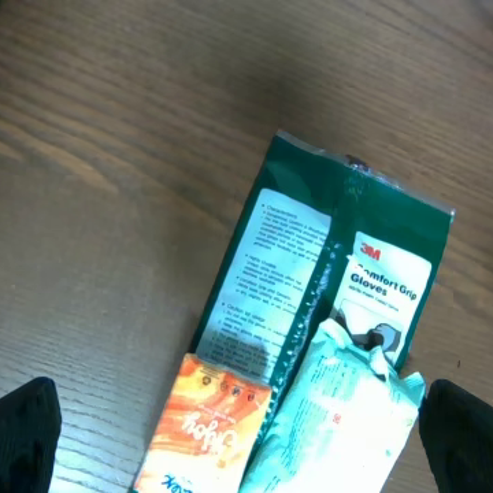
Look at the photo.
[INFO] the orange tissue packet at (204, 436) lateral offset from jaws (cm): left 1.6
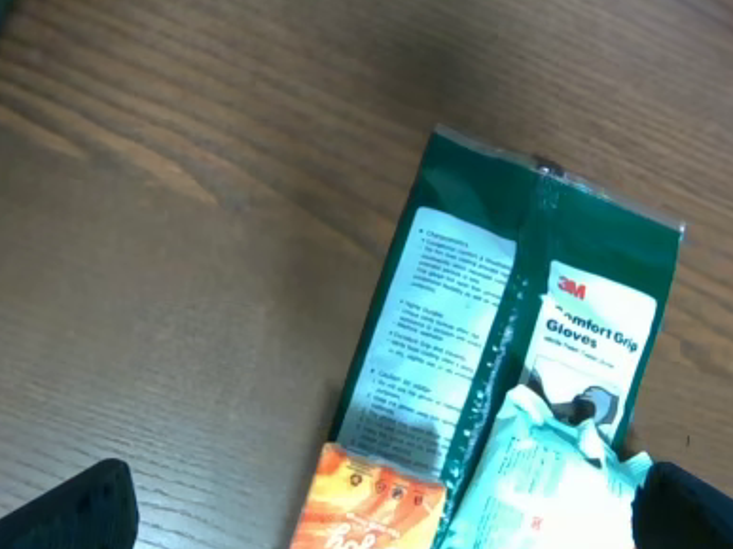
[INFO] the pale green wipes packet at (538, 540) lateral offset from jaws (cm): right 6.4
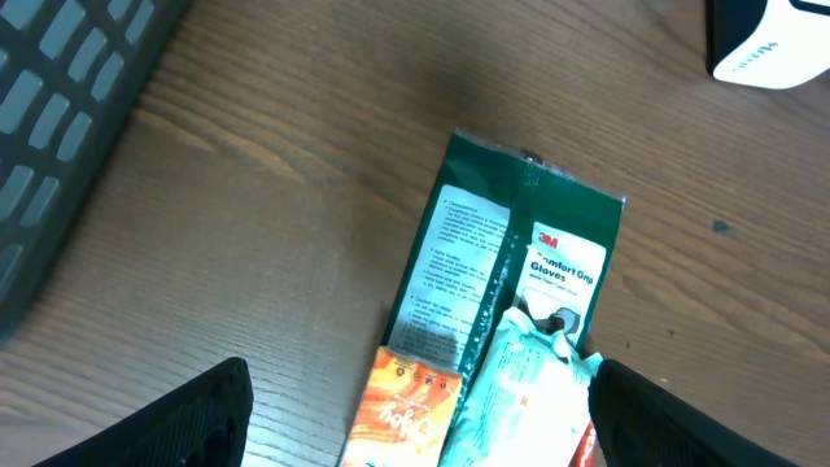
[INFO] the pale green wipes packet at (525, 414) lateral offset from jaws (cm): right 6.4
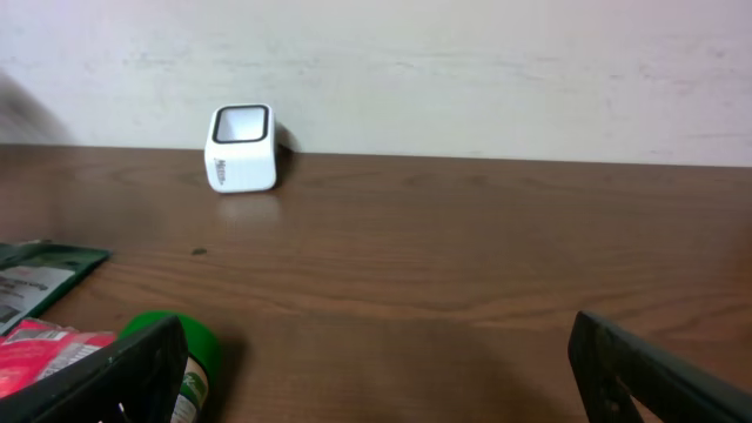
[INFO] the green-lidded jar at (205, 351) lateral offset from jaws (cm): left 10.5
